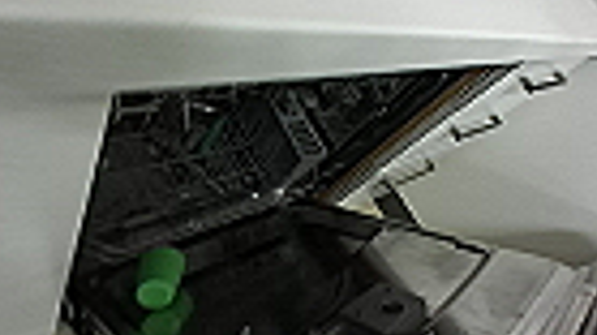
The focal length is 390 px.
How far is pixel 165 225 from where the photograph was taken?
82.0cm

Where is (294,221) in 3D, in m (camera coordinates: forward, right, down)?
(0.935, -0.010, 0.130)

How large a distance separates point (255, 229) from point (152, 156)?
0.946 feet

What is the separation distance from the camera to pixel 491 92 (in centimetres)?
72.5

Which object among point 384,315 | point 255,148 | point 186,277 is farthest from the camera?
point 255,148

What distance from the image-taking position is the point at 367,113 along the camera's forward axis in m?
0.871

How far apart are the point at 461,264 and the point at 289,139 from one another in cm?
43.7

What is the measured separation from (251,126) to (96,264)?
0.450 m

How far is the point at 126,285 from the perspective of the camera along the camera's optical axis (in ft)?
2.195

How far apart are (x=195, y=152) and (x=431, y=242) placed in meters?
0.563

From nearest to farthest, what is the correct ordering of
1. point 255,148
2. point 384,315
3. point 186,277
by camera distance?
point 384,315 < point 186,277 < point 255,148

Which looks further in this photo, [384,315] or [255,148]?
[255,148]

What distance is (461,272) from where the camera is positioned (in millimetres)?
622

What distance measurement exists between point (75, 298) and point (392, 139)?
0.657 metres

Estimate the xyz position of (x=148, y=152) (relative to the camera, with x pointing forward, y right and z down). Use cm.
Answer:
(89.0, -34.0, -3.4)

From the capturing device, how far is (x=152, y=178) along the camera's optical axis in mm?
887

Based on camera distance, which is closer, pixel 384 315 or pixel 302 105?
pixel 384 315

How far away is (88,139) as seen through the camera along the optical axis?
23.3 centimetres

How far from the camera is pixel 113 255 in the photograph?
722 mm

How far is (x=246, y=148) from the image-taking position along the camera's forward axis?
98.7 centimetres

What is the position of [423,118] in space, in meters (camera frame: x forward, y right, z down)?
(0.772, 0.247, -0.098)

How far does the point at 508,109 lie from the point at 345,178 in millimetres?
520

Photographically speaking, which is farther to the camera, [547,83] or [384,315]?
[547,83]
